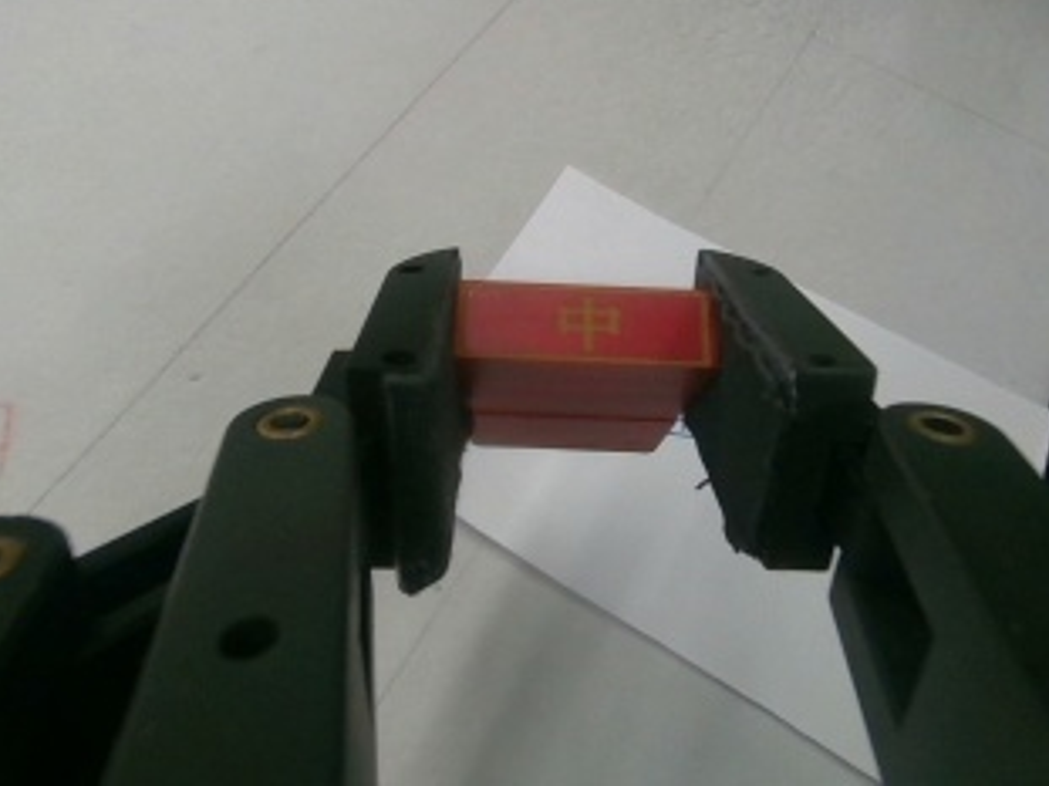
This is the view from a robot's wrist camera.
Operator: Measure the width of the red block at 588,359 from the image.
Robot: about 34 mm
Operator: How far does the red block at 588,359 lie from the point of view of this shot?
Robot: about 100 mm
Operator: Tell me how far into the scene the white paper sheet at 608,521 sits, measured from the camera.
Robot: about 174 mm
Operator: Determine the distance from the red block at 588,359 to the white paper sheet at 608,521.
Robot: about 84 mm
